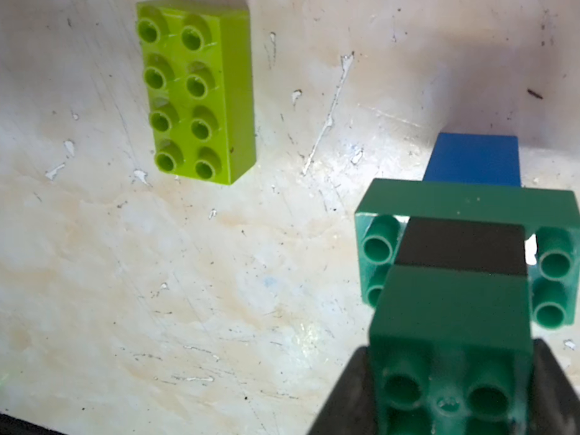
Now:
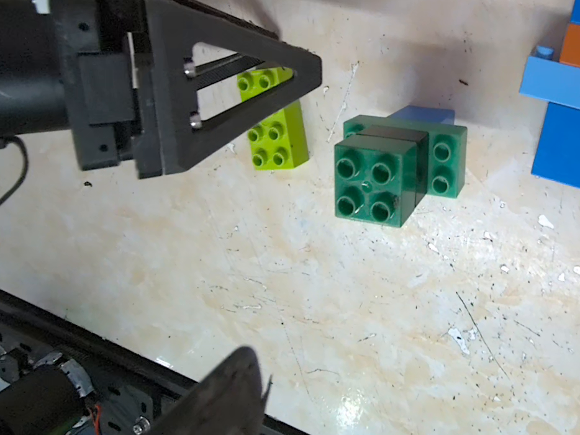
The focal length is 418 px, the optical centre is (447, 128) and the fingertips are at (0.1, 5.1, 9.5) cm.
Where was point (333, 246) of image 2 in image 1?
[317, 311]
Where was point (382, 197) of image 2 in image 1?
[489, 432]
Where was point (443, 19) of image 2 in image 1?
out of view
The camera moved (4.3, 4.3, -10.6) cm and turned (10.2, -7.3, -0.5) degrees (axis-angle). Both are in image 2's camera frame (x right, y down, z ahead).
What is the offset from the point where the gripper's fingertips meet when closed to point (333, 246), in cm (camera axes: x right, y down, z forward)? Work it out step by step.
Match in image 1: (317, 311)
Lens distortion: small
With the camera's turn undone = (317, 311) rotated by (-10.2, 7.3, 0.5) degrees = (362, 399)
Shift in y = 399 - 246 = 153 px
Pixels from centre = 399 - 128 = 271 px
Depth = (focal length * move down - pixels from centre * move ahead) / shift = (418 * 4.3 - 271 * (-10.6)) / 153 = (1797.4 - (-2872.6)) / 153 = 4670 / 153 = 30.5 cm
Right of the camera ≈ -8.3 cm
Down from the camera ≈ 8.0 cm
Offset = (right, down, depth) - fingertips = (-8.3, 8.0, 30.5) - (0.1, 5.1, 9.5) = (-8.4, 2.9, 21.0) cm
Is that point where the fingertips would close? no
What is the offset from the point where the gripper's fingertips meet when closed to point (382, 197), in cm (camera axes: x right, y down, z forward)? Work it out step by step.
Match in image 1: (489, 432)
Lens distortion: small
With the camera's turn undone = (489, 432) rotated by (-10.2, 7.3, 0.5) degrees = (552, 575)
Shift in y = 575 - 197 = 378 px
Pixels from centre = 575 - 128 = 447 px
Depth = (focal length * move down - pixels from centre * move ahead) / shift = (418 * 4.3 - 447 * (-10.6)) / 378 = (1797.4 - (-4738.2)) / 378 = 6535.6 / 378 = 17.3 cm
Right of the camera ≈ -2.7 cm
Down from the camera ≈ 2.6 cm
Offset = (right, down, depth) - fingertips = (-2.7, 2.6, 17.3) - (0.1, 5.1, 9.5) = (-2.8, -2.5, 7.8) cm
Is that point where the fingertips would close? no
